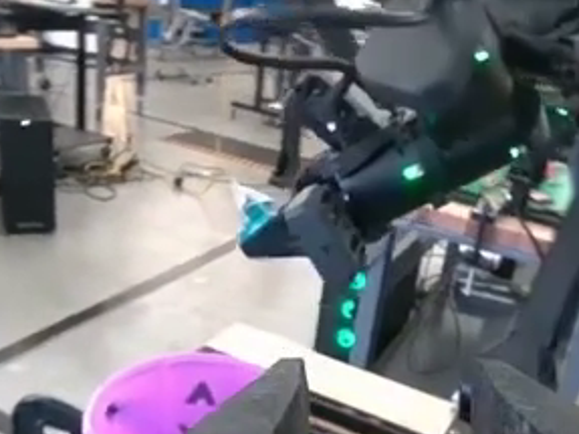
Give me the range from the camera to point [230, 221].

Roughly 3.90 meters.

Point [388, 83] and point [230, 221]: distance?

Roughly 3.59 meters.

camera to point [507, 79] distance pls

Roughly 0.34 meters.

Checking: how far is point [507, 79] from point [481, 229]?

Roughly 1.34 meters.

For this photo, is point [89, 23] or point [388, 83] closer to the camera?

Point [388, 83].

I'd like the distance from the camera to point [481, 229].

Roughly 1.62 meters.

Which is farther from the spot the photo was taken from, point [186, 305] or point [5, 178]?

Point [5, 178].

